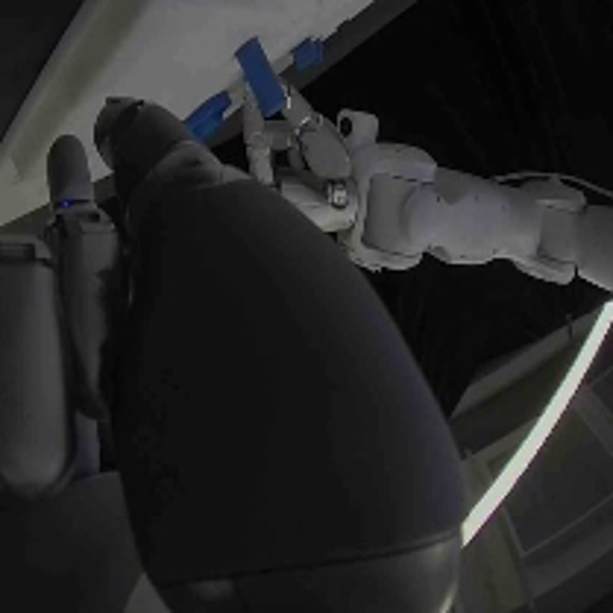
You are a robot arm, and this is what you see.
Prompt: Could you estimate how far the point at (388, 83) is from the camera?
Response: It's roughly 126.2 centimeters from the lens.

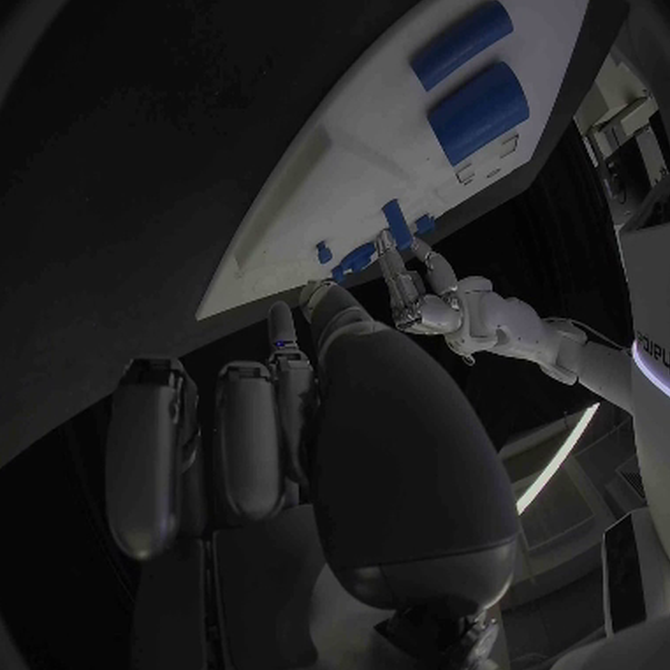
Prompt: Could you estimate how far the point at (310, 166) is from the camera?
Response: It's roughly 11.6 centimeters from the lens.

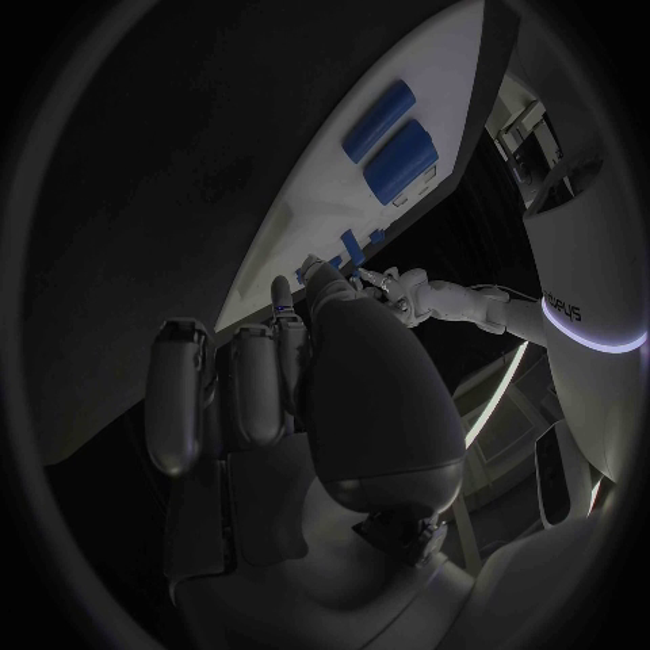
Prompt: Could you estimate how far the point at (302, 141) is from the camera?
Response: It's roughly 8.7 centimeters from the lens.

